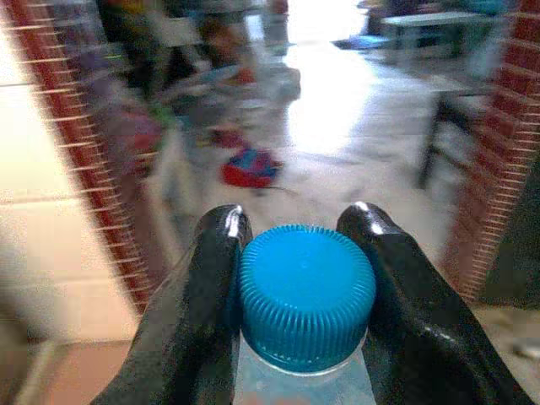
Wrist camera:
Find the real distance, not the image one, between the spot at pixel <288, 363> and the blue cap at <305, 295>.
Answer: 0.6 in
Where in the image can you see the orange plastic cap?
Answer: not in view
What is the distance between the spot at pixel <517, 166> and the spot at pixel <303, 366>, measured point to point?
Answer: 30.0 in
Tell me how far into the scene the spot at pixel <82, 169> sits, measured from the camera.
Answer: 23.5 in
